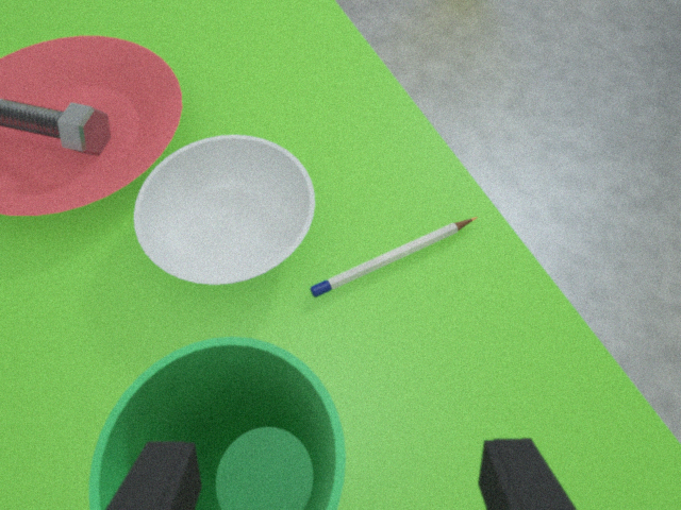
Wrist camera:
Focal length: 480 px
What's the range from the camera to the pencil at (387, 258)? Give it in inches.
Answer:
Roughly 11.9 inches.
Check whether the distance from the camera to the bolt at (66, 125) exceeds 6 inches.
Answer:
Yes.
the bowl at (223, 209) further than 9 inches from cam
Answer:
Yes.
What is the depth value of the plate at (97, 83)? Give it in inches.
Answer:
Roughly 14.8 inches.
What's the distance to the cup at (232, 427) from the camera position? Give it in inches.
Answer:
Roughly 9.4 inches.
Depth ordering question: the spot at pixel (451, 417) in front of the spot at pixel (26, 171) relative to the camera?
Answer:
Yes.
